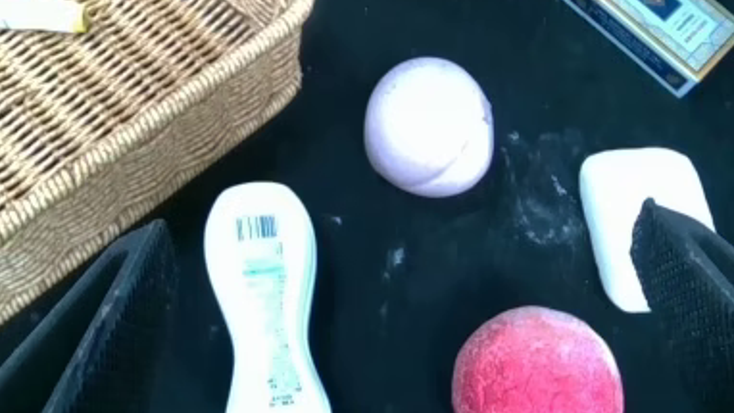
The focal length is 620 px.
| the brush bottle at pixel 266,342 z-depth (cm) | 25 |
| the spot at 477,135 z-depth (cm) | 29 |
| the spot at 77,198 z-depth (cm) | 24 |
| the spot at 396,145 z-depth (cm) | 29 |
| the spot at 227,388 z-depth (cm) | 27 |
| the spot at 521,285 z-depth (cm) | 31 |
